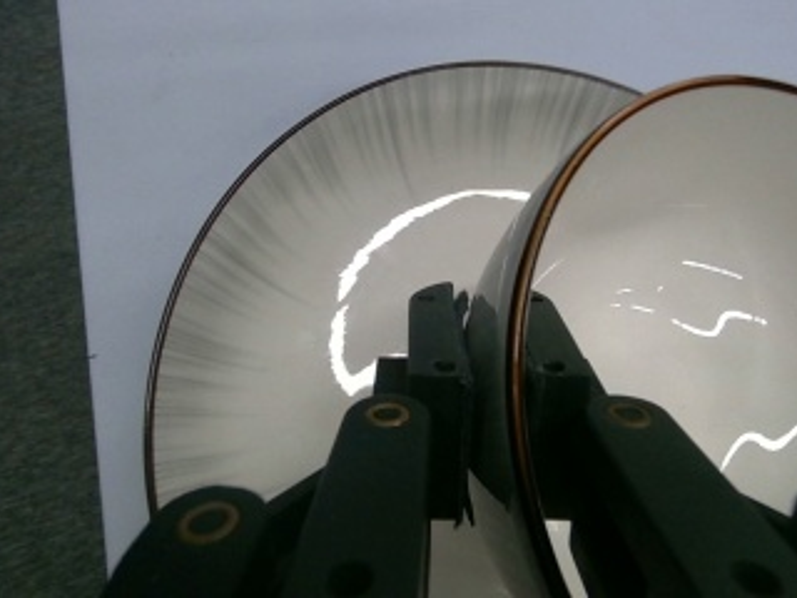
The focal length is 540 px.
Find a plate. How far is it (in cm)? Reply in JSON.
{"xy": [305, 250], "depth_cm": 14.2}
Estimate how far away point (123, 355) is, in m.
0.140
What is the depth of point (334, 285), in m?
0.147
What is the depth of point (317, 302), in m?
0.145
